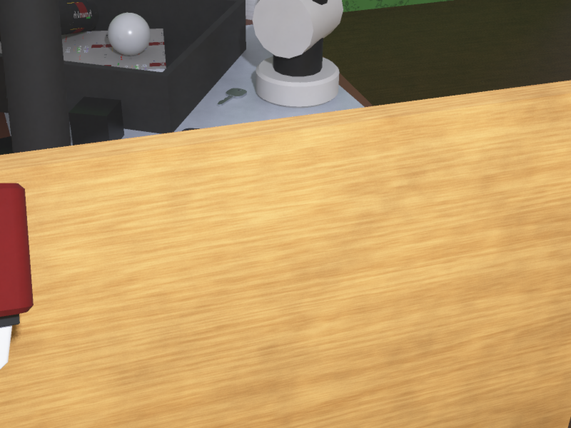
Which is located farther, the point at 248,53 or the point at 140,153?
the point at 248,53

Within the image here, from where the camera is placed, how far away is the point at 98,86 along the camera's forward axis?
0.98 meters

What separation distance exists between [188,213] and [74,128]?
0.46 meters

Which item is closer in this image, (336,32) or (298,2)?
(298,2)

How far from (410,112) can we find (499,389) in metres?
0.30

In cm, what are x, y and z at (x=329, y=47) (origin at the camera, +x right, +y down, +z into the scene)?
(18.1, -68.6, 340.8)

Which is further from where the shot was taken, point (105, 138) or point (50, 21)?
point (105, 138)

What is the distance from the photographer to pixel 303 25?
3.276 feet

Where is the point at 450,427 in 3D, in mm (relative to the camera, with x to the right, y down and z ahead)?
(143, 186, 721)

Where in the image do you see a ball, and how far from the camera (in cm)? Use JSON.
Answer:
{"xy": [129, 33], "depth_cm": 109.0}

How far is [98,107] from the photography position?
945mm

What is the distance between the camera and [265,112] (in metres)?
1.05

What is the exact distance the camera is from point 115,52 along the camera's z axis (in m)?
1.14

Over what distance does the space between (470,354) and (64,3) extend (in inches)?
29.28

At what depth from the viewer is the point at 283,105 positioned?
105.6 cm

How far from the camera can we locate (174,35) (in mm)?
1244

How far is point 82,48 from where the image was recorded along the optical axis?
1.15m

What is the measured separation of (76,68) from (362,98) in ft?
1.20
